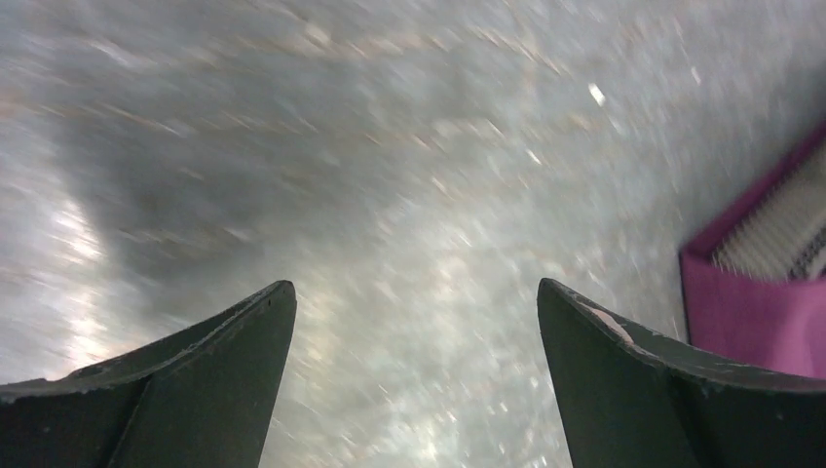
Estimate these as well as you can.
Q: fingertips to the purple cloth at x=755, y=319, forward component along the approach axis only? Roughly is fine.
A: about 5 cm
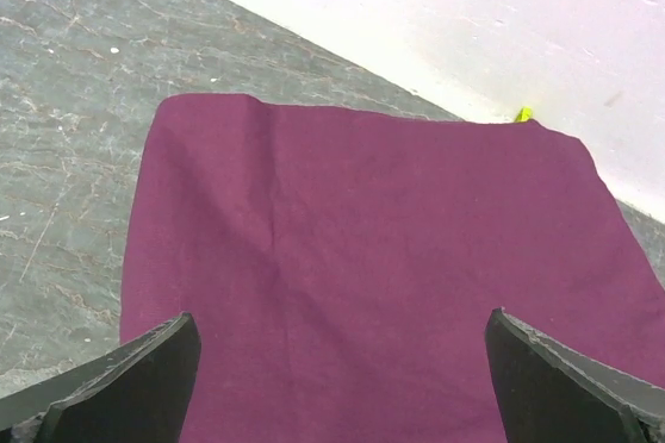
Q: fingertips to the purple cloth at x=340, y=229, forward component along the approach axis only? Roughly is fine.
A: about 18 cm
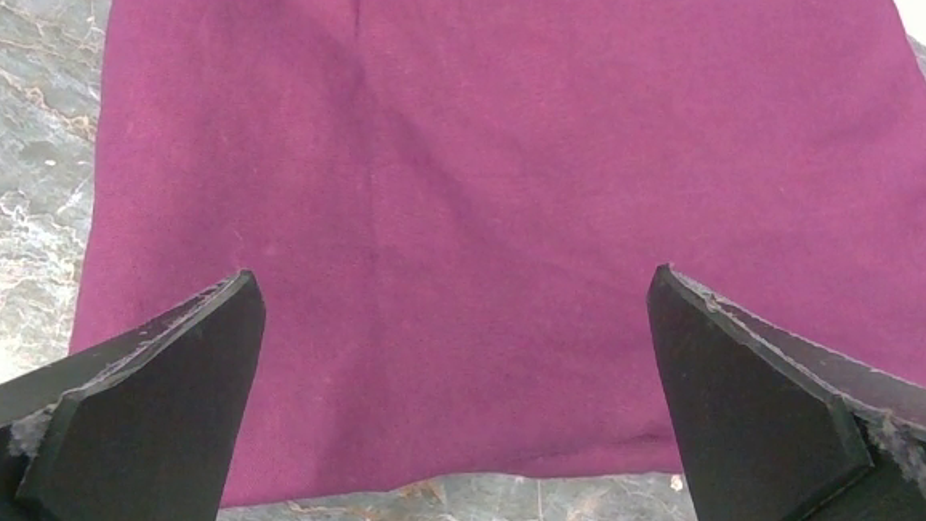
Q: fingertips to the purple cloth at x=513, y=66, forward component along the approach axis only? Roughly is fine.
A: about 16 cm
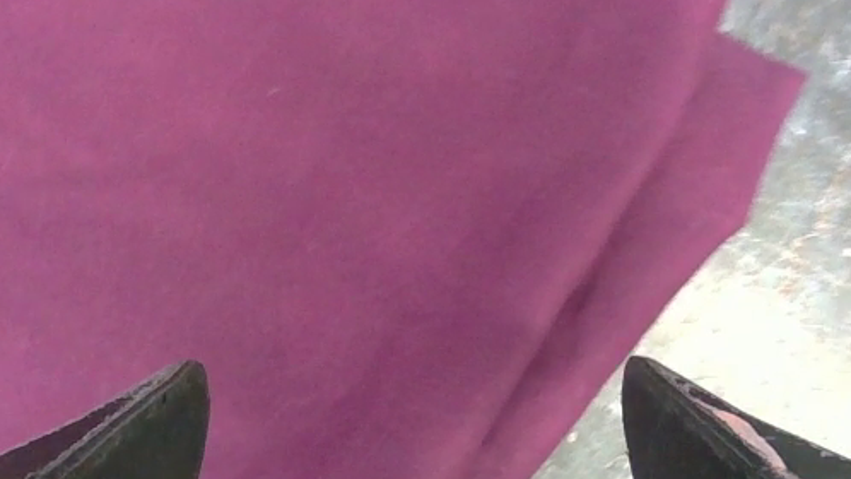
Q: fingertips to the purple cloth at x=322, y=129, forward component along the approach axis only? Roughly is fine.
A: about 9 cm
